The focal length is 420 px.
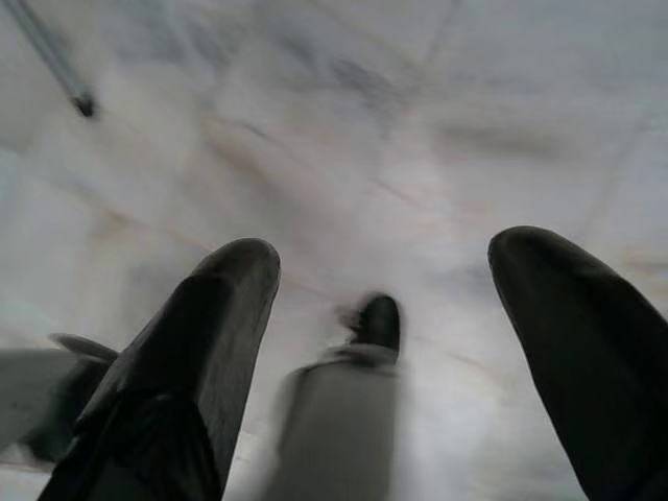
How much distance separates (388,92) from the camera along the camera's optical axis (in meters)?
0.64

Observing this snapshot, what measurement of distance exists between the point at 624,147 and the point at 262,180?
1.756 feet

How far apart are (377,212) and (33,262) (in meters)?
0.66

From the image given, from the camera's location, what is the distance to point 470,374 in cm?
61.7

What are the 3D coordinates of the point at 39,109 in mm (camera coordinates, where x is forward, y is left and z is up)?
(798, 566, 265)

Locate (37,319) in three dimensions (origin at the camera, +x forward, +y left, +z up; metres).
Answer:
(0.775, 0.552, -0.134)

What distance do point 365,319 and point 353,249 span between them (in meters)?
0.11

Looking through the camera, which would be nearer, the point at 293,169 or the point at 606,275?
the point at 606,275

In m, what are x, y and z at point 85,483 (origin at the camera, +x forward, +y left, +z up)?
(0.096, 0.057, -0.054)

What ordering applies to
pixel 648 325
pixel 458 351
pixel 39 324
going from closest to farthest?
pixel 648 325 → pixel 458 351 → pixel 39 324

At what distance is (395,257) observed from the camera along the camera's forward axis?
633mm

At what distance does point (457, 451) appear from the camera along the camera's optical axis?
0.62m

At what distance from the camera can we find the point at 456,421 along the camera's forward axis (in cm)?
62.0

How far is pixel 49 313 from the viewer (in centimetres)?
77.0

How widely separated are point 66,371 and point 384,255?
426 millimetres

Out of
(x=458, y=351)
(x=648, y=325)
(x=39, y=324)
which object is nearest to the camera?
(x=648, y=325)

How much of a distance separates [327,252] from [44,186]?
57.6 cm

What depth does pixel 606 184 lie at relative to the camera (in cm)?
60.4

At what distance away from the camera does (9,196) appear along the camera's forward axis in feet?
2.66

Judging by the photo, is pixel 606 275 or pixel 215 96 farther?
pixel 215 96

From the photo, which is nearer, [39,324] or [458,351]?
[458,351]

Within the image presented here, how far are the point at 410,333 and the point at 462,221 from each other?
0.18m

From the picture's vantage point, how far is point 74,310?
2.480 ft
